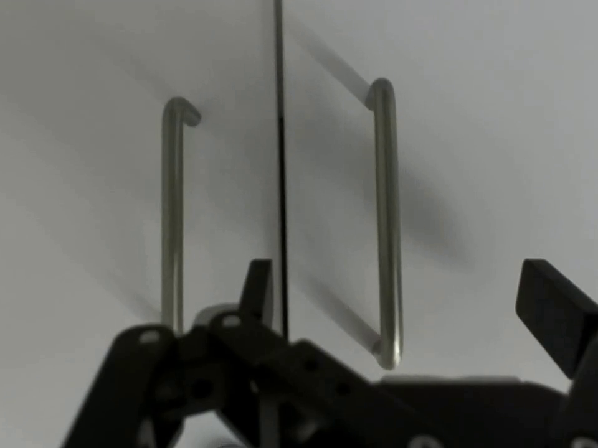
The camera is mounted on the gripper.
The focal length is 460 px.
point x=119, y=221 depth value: 0.210m
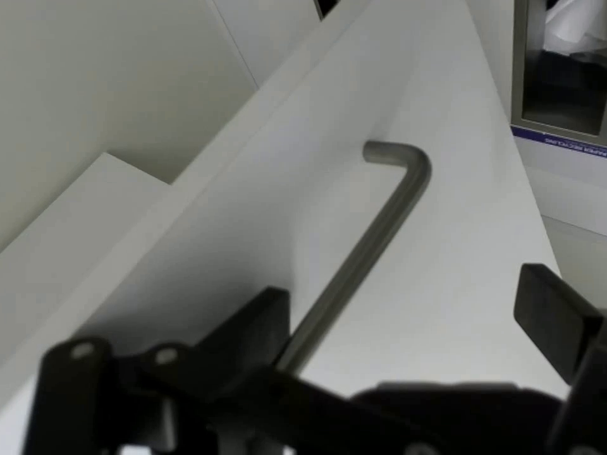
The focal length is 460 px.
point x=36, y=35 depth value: 0.786m
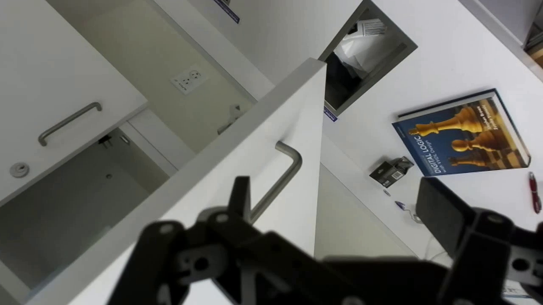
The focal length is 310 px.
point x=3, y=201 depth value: 0.476m
